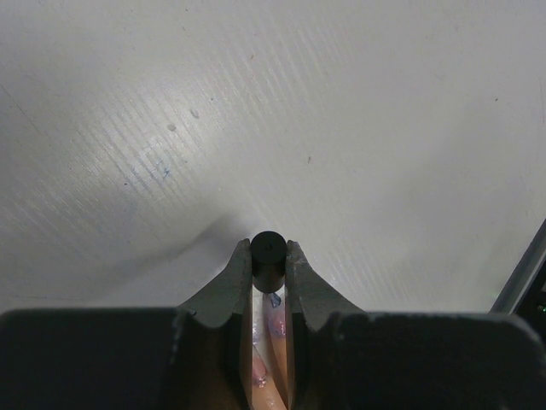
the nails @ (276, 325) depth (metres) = 0.177
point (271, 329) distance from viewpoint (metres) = 0.176
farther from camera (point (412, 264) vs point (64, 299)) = point (412, 264)
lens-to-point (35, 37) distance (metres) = 0.112
